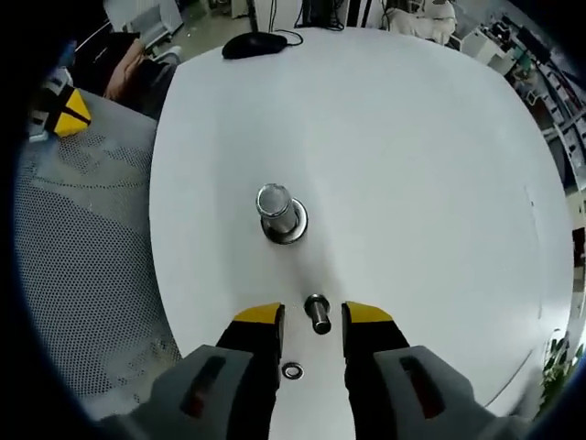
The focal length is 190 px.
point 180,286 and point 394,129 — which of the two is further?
point 394,129

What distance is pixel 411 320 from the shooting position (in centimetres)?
14.5

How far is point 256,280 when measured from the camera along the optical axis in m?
0.154

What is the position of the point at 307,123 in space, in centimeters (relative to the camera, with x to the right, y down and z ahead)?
(0.2, -10.2, 18.7)

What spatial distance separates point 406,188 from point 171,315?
0.272 metres

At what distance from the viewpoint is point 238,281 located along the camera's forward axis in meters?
0.154

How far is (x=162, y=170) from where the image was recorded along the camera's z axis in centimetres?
17.9

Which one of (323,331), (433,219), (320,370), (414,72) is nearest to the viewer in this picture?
(323,331)

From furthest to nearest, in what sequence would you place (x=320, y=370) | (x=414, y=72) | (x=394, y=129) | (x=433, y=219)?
(x=414, y=72) → (x=394, y=129) → (x=433, y=219) → (x=320, y=370)

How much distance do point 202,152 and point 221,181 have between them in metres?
0.048

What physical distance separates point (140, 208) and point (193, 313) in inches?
5.89

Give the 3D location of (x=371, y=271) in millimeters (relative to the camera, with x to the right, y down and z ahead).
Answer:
(57, 45, 155)

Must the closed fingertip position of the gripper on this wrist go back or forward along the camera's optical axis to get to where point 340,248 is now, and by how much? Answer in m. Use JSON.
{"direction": "forward", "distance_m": 0.032}

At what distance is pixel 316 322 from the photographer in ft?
0.322

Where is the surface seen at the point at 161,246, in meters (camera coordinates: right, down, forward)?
(-0.150, 0.028, 0.160)

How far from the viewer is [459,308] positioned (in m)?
0.144

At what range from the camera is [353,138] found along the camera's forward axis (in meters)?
0.183

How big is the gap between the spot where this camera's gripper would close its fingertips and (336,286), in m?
0.029

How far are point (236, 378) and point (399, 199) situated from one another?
18.3 centimetres

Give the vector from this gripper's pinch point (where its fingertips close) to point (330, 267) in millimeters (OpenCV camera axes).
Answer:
(9, -16, 29)

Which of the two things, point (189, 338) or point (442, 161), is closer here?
point (189, 338)

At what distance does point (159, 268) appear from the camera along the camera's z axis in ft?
0.509

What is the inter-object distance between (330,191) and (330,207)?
1.5 cm

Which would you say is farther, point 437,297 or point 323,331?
point 437,297

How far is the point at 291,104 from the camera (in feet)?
0.637

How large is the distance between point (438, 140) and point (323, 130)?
0.487 feet

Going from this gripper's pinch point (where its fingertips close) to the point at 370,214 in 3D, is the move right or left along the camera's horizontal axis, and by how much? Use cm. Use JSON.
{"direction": "right", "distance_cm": 4.7}
